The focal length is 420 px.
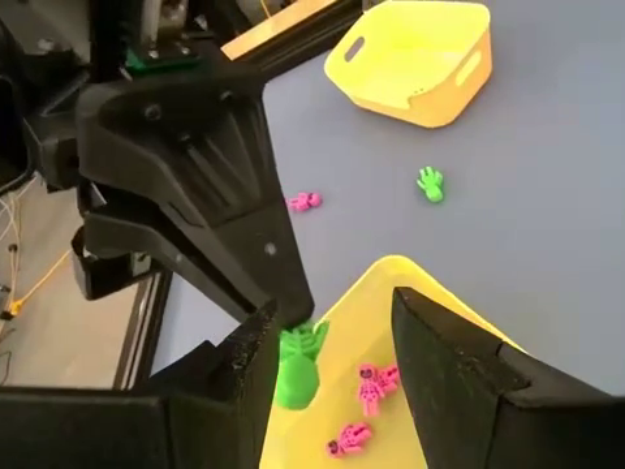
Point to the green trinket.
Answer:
[297, 365]

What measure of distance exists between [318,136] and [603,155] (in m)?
0.279

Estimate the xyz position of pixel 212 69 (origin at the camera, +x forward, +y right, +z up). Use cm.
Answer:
(12.4, -3.0, 4.9)

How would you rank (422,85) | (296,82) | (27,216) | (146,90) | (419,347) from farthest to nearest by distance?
(27,216) → (296,82) → (422,85) → (146,90) → (419,347)

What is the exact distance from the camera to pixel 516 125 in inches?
14.28

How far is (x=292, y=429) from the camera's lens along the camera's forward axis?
329 millimetres

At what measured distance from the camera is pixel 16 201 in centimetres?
355.6

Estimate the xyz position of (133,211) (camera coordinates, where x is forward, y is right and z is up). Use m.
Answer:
(0.139, -0.060, 0.008)

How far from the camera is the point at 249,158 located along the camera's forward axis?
13.1 centimetres

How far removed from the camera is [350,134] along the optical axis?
465mm

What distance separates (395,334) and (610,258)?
0.797ft

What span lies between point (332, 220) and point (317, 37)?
1.014ft

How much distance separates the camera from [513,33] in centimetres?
41.3

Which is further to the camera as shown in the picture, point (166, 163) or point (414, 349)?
point (166, 163)

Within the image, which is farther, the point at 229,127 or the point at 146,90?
the point at 229,127

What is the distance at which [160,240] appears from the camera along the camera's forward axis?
0.137 metres

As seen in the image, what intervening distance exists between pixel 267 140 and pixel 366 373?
218 millimetres

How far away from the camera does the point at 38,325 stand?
237.9 cm
